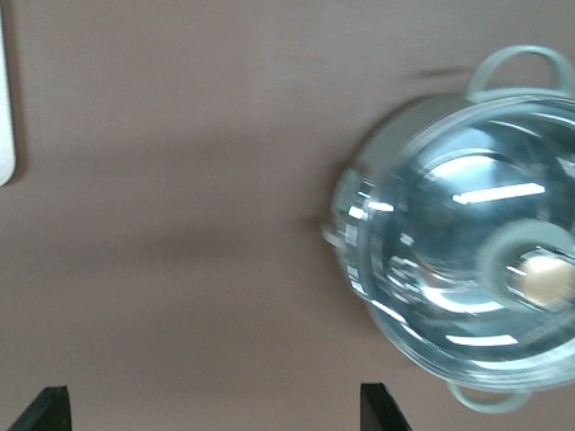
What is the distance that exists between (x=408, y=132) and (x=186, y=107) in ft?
0.748

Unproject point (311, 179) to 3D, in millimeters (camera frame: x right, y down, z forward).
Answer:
(24, -37, 518)

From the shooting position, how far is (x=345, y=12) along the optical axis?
18.78 inches

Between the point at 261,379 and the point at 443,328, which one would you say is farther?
the point at 261,379

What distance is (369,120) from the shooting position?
1.648 ft

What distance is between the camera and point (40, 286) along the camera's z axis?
554 mm

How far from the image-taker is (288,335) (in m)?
0.563

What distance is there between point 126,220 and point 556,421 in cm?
53.8

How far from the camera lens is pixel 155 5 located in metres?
0.478

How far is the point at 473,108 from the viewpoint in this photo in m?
0.377

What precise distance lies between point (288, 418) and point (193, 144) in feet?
1.125

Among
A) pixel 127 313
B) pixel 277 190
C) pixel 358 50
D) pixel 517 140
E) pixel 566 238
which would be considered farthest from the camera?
pixel 127 313

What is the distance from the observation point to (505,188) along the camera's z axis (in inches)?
19.05

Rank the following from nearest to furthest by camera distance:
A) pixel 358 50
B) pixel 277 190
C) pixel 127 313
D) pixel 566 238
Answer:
pixel 566 238
pixel 358 50
pixel 277 190
pixel 127 313

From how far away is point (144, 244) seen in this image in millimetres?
540

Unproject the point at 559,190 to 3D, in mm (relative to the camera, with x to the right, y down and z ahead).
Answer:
(246, -23, 466)

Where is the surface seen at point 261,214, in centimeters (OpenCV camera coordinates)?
(-2.9, -0.1, 52.8)

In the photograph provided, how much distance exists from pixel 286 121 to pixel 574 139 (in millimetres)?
250

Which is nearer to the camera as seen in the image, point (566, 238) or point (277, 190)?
point (566, 238)

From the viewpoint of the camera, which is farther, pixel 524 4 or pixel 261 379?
pixel 261 379

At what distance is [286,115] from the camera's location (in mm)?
502

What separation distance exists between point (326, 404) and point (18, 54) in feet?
1.701

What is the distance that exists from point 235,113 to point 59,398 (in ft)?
1.311
